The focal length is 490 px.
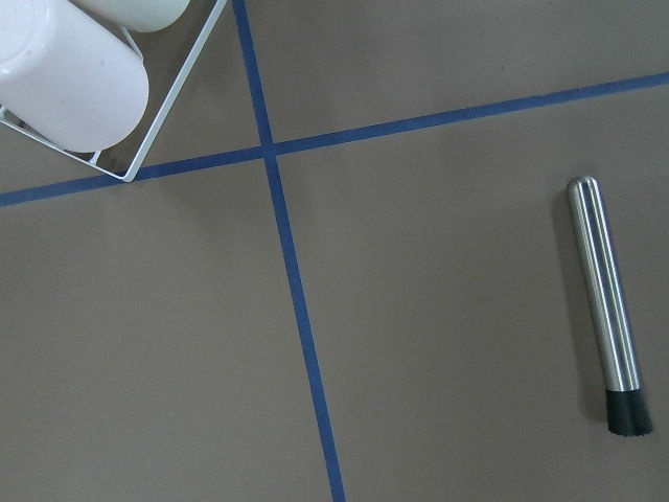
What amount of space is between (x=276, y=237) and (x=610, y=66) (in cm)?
32.0

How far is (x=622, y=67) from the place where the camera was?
1.361 feet

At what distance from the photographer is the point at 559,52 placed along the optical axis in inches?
16.19

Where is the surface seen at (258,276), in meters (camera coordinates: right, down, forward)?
(-0.061, 0.018, 0.387)

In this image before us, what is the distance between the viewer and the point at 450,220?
400 millimetres

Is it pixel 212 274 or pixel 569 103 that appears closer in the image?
pixel 212 274

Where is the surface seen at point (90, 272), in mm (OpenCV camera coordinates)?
(-190, 14, 378)

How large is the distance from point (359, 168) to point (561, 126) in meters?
0.176

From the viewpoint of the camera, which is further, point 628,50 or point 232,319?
point 628,50

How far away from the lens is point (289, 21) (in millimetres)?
395

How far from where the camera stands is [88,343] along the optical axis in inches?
14.81

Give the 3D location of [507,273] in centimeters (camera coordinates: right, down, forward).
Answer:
(14.2, 1.6, 40.2)

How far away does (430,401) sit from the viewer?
39.4 cm

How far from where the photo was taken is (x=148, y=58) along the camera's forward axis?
0.385m

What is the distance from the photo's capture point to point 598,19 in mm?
415

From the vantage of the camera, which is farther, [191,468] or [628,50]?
[628,50]

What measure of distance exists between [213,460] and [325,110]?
0.959 ft

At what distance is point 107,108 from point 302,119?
6.33 inches

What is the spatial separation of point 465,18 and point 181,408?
1.288ft

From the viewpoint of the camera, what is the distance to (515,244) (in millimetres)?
403

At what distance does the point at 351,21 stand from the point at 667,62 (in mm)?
276
